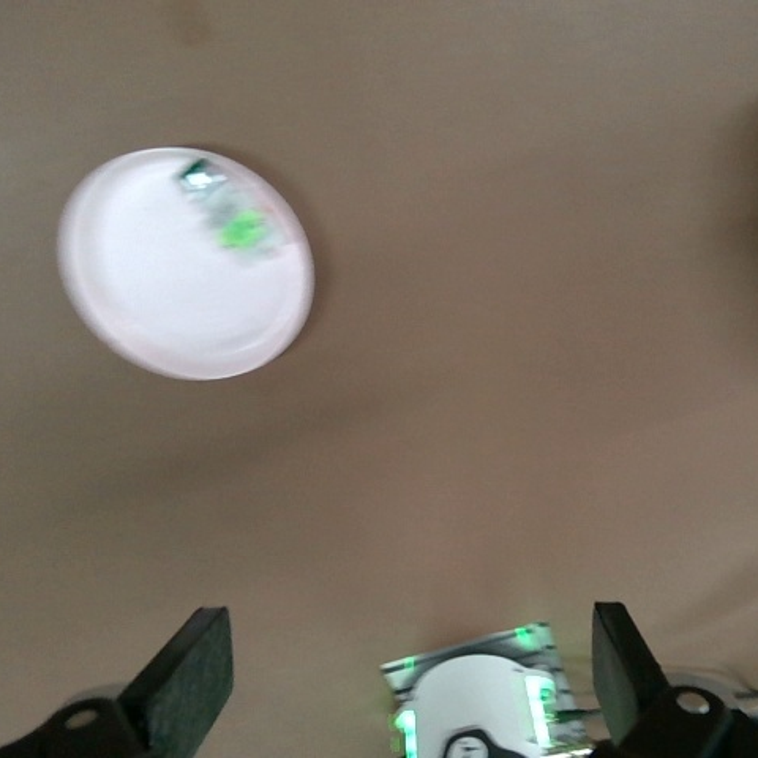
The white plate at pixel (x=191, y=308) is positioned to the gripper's left.
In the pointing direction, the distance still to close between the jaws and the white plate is 13.9 in.
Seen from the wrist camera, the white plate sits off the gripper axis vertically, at 3.8 in up.
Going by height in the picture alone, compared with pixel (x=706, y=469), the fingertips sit lower.
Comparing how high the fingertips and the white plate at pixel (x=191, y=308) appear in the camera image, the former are lower.
